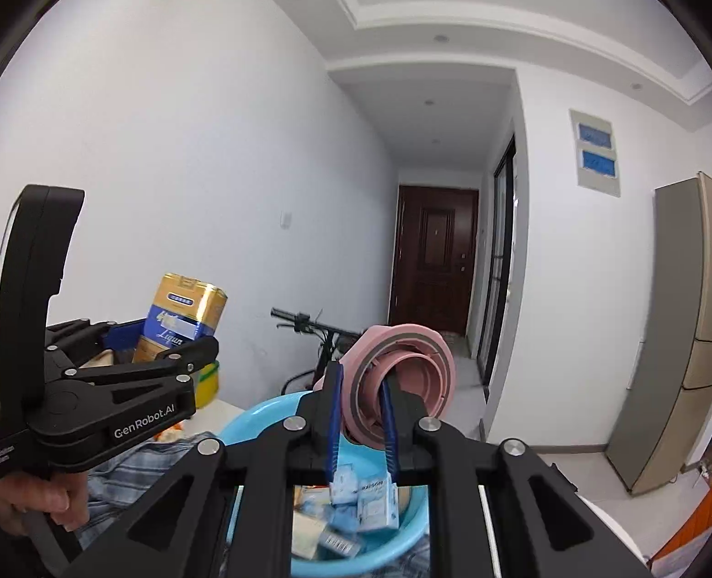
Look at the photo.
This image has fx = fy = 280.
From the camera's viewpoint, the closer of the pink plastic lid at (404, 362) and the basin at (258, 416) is the pink plastic lid.
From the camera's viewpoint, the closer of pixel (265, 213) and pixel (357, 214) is pixel (265, 213).
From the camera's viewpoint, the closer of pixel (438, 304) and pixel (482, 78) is pixel (482, 78).
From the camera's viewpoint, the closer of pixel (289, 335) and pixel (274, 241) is pixel (274, 241).
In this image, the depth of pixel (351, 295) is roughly 2.57 m.
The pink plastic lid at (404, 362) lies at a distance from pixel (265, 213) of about 1.28 m.
